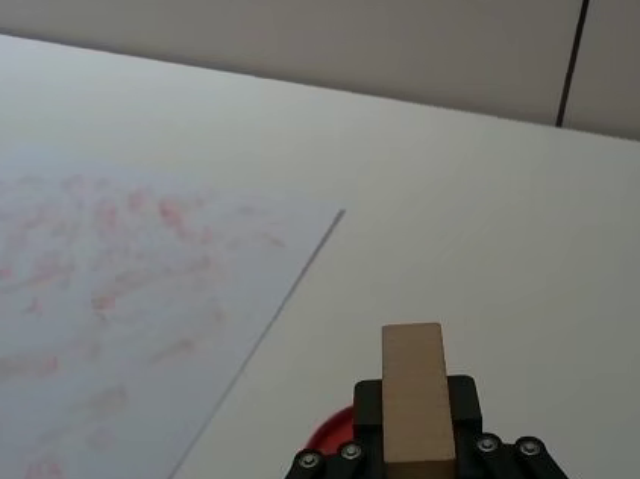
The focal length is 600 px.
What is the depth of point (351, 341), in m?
0.257
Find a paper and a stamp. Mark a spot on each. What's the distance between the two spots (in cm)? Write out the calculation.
Paper: at (82, 320), depth ≈ 25.4 cm
Stamp: at (419, 408), depth ≈ 15.1 cm
Offset in the image plane ≈ 14.1 cm
Depth offset = 25.4 − 15.1 = 10.3 cm
Straight-line distance = √(offset in the image plane² + depth offset²) = √(14.1² + 10.3²) = 17.5 cm
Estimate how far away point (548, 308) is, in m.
0.282
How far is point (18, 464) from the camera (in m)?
0.199
